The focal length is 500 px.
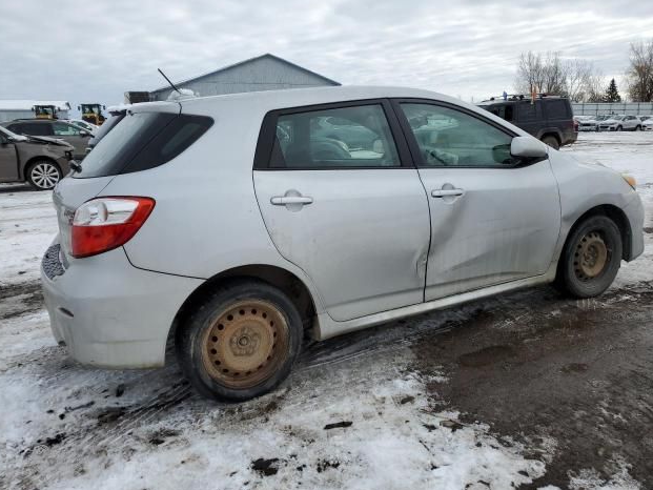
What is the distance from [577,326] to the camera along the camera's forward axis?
3.55 meters

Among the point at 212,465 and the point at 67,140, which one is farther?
the point at 67,140

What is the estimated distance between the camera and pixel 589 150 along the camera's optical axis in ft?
63.3

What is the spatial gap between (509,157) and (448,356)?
141cm

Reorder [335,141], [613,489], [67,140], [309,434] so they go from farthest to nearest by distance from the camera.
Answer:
[67,140], [335,141], [309,434], [613,489]

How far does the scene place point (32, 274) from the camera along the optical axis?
5103 mm

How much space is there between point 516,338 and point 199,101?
8.27 feet

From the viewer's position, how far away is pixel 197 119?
102 inches

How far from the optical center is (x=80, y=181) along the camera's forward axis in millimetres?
2641

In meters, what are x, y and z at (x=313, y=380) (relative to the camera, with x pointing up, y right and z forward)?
(-0.78, -0.07, 2.92)

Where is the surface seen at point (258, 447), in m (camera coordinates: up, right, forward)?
(-0.94, -0.32, 2.33)

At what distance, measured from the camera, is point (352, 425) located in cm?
247

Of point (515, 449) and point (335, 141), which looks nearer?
point (515, 449)

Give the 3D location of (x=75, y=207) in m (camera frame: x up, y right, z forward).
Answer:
(0.18, -1.22, 2.44)

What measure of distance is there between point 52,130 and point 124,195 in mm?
13712

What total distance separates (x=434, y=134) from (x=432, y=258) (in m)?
0.83

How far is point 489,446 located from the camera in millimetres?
2284

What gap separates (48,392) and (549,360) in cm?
296

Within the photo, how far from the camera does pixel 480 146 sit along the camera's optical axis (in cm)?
336

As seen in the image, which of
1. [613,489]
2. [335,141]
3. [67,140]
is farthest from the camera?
[67,140]

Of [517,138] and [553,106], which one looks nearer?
[517,138]

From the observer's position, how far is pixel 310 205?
263 centimetres

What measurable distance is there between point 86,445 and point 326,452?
1.14 meters
